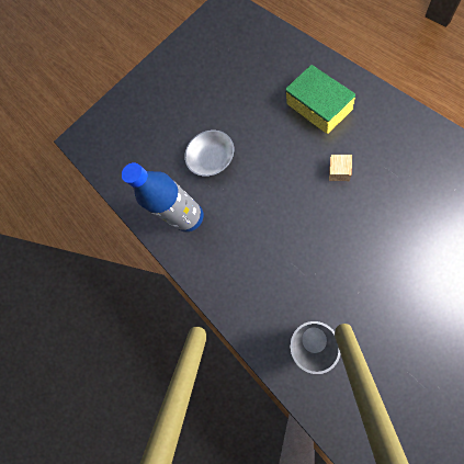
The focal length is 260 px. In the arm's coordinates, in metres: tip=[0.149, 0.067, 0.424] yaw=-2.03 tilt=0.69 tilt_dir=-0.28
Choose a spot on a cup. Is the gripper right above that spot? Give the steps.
Cup: pixel (315, 348)
Going straight down, the gripper lands at: (299, 316)
Offset right in the image ≈ 0.024 m
Offset up in the image ≈ -0.051 m
Image right, in the arm's axes = (cos(yaw), sin(yaw)) = (cos(-2.03), sin(-2.03)) = (-0.443, -0.896)
Image up, in the arm's axes = (-sin(yaw), cos(yaw)) = (0.896, -0.443)
Move = offset right × image right + offset up × image up = 0.024 × (-0.443, -0.896) + (-0.051) × (0.896, -0.443) = (-0.056, 0.001) m
Goal = tip + move = (0.149, 0.067) + (-0.056, 0.001) = (0.093, 0.068) m
Distance to move = √((-0.056)² + 0.001²) = 0.056 m
Lined up (within 0.02 m)? 0.056 ≥ 0.02, so no
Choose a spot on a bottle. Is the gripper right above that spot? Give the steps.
Bottle: pixel (163, 197)
Going straight down, the gripper lands at: (299, 316)
Offset right in the image ≈ -0.190 m
Offset up in the image ≈ 0.179 m
Image right, in the arm's axes = (cos(yaw), sin(yaw)) = (cos(-2.03), sin(-2.03)) = (-0.443, -0.896)
Image up, in the arm's axes = (-sin(yaw), cos(yaw)) = (0.896, -0.443)
Move = offset right × image right + offset up × image up = -0.190 × (-0.443, -0.896) + 0.179 × (0.896, -0.443) = (0.245, 0.091) m
Goal = tip + move = (0.149, 0.067) + (0.245, 0.091) = (0.394, 0.158) m
Distance to move = √(0.245² + 0.091²) = 0.261 m
Lined up (within 0.02 m)? 0.261 ≥ 0.02, so no
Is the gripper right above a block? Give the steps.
Block: pixel (340, 168)
Going straight down, the gripper lands at: (299, 316)
Offset right in the image ≈ 0.087 m
Offset up in the image ≈ 0.257 m
Image right, in the arm's axes = (cos(yaw), sin(yaw)) = (cos(-2.03), sin(-2.03)) = (-0.443, -0.896)
Image up, in the arm's axes = (-sin(yaw), cos(yaw)) = (0.896, -0.443)
Move = offset right × image right + offset up × image up = 0.087 × (-0.443, -0.896) + 0.257 × (0.896, -0.443) = (0.192, -0.192) m
Goal = tip + move = (0.149, 0.067) + (0.192, -0.192) = (0.341, -0.125) m
Distance to move = √(0.192² + (-0.192)²) = 0.272 m
Lined up (within 0.02 m)? 0.272 ≥ 0.02, so no
